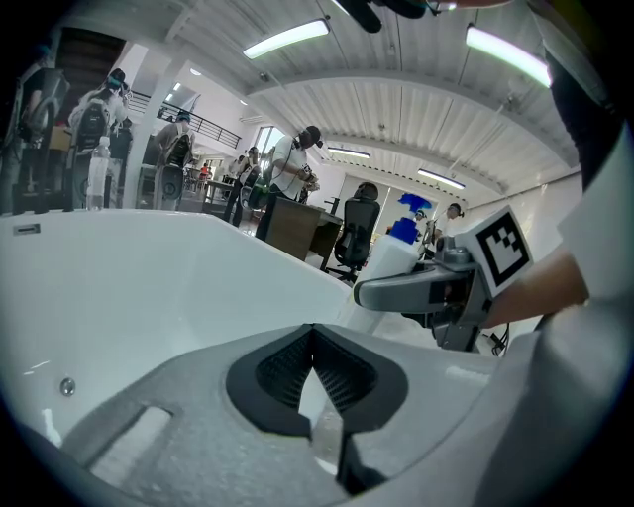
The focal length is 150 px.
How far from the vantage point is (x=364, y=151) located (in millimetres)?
3606

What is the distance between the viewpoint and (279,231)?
1.330 m

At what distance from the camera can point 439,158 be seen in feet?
7.672

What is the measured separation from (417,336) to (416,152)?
3462mm

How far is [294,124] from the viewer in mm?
3260

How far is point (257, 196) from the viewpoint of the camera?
5.274ft

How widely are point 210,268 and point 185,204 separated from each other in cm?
277.5

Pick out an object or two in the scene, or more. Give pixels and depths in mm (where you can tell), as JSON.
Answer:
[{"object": "bottle", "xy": [391, 262], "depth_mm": 141}, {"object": "tub", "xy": [150, 288]}]

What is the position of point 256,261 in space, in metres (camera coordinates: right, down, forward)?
(-0.179, 0.040, 0.458)

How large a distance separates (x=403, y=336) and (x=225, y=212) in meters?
3.339

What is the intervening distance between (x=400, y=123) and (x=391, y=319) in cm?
320.9

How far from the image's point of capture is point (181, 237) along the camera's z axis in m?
0.476

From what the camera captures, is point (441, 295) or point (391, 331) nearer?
point (441, 295)

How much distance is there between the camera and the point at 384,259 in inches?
5.63

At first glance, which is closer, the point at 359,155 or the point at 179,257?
the point at 179,257

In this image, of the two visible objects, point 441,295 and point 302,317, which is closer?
point 441,295

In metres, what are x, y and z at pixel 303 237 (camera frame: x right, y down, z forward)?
(-0.076, -0.103, 1.245)

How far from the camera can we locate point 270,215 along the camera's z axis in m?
1.471
